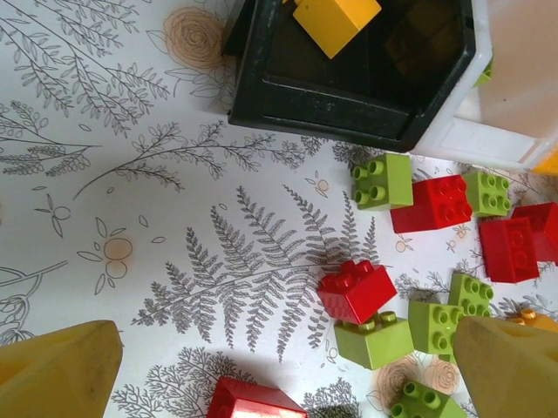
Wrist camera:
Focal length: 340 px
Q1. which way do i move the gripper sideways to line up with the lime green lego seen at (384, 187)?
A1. right

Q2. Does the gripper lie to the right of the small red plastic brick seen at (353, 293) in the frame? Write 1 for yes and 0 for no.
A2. 0

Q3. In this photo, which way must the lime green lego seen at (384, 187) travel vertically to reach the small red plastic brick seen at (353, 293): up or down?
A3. down

